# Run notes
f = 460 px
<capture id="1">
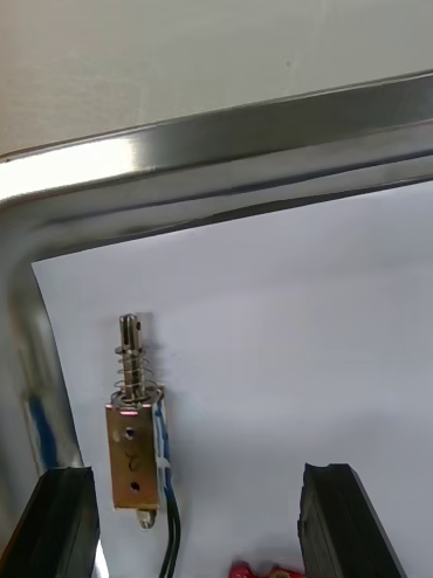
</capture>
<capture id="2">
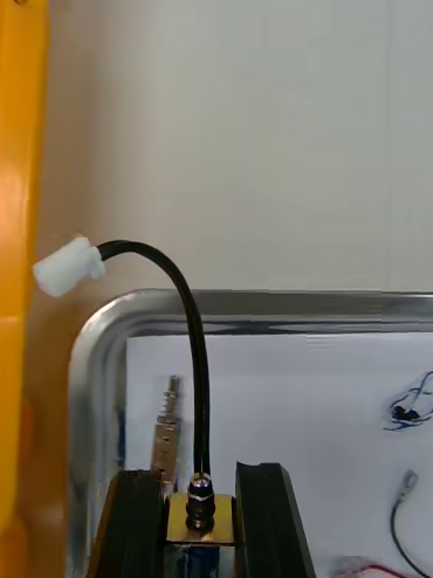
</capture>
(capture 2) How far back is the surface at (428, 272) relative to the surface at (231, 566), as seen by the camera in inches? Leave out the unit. 7.3
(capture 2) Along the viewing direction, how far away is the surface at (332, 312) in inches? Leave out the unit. 9.3
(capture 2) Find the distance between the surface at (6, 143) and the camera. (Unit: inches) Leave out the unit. 6.7
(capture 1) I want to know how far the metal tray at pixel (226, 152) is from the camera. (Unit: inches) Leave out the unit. 4.1
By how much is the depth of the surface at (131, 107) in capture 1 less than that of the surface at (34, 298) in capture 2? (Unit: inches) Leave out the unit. 4.1
